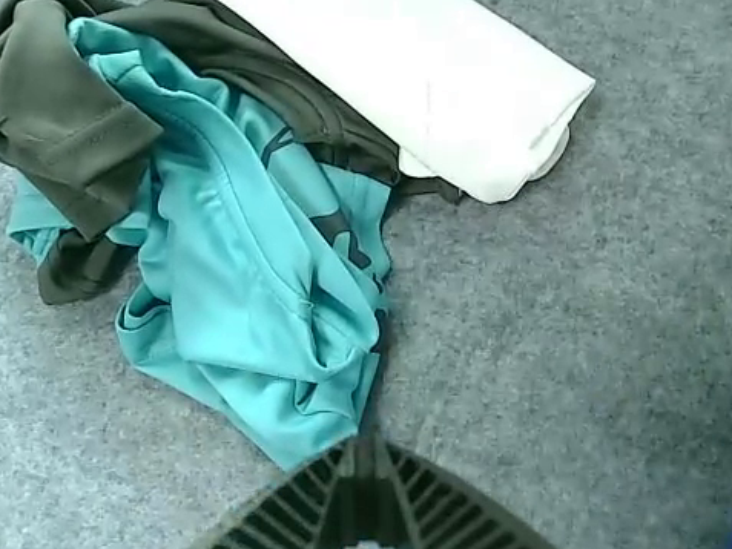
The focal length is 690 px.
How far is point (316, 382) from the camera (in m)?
0.294
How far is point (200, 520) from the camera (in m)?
0.318
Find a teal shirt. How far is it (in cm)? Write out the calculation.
Position in the image: (255, 305)
Endpoints: (127, 356), (283, 121)
Size in pixels = sqrt((283 - 127)**2 + (356 - 121)**2) = 282 px
Physical size ~ 13.0 cm
Depth = focal length * physical size / size in pixels = 690 * 13.0 / 282 = 31.8 cm
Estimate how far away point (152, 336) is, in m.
0.325
